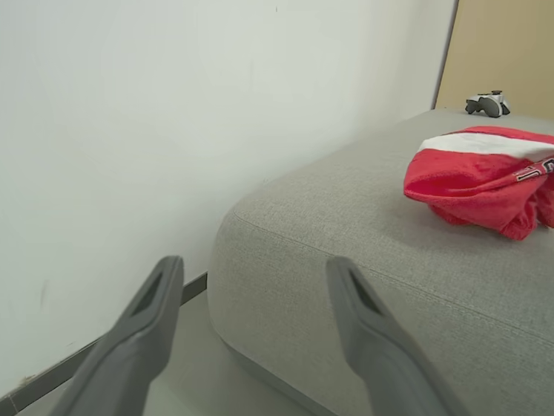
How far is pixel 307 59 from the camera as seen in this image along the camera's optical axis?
0.947 metres

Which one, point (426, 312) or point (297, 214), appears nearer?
point (426, 312)

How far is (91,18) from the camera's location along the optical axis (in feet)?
1.710

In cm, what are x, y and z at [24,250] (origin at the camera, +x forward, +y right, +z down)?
(52.2, -38.2, 6.4)

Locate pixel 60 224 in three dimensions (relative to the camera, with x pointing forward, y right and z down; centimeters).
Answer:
(55.7, -34.5, 2.6)

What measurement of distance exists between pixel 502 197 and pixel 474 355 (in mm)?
161

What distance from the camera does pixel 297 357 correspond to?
1.562 feet

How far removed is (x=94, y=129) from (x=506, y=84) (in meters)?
1.545

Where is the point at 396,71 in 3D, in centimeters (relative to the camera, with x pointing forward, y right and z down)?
(140.1, 44.4, -50.5)

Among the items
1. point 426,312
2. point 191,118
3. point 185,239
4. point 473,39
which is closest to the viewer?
point 426,312

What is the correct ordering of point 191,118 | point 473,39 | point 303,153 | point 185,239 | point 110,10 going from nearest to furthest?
point 110,10 → point 191,118 → point 185,239 → point 303,153 → point 473,39

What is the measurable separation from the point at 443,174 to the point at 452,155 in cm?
3.0

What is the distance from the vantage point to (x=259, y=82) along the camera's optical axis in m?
0.832

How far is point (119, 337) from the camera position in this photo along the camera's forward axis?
73 mm

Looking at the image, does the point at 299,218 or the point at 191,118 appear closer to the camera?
the point at 299,218

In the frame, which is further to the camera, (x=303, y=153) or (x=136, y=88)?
(x=303, y=153)

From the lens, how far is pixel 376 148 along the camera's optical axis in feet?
2.348

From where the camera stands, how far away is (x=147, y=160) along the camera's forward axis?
25.82 inches

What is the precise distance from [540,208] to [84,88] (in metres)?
0.627

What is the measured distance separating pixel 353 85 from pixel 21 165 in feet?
3.143

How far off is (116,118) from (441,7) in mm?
1550

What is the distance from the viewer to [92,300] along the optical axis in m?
0.635

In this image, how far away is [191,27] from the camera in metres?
0.654
